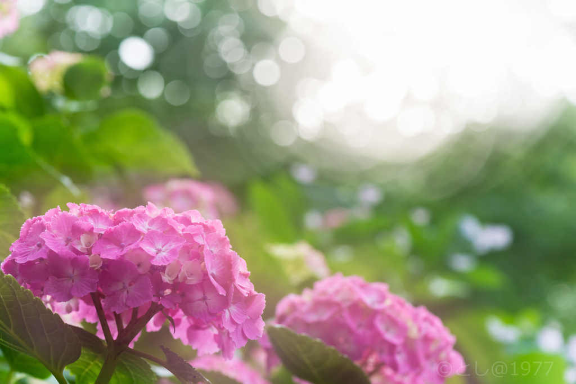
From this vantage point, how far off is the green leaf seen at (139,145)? 61 centimetres.
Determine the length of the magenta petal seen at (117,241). 3 centimetres.
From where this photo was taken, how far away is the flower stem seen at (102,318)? 36 centimetres.
